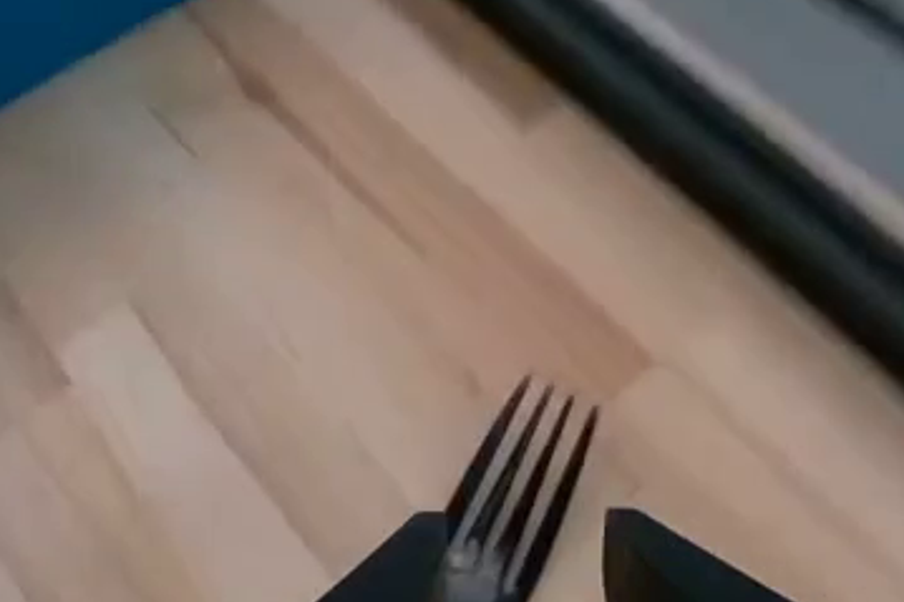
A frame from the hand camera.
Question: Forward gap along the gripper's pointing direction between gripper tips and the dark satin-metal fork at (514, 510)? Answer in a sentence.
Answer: Looking down the gripper's axis, the fingertips are behind the dark satin-metal fork at (514, 510) by 7.1 cm.

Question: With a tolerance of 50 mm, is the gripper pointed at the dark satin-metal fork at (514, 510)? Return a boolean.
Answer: true

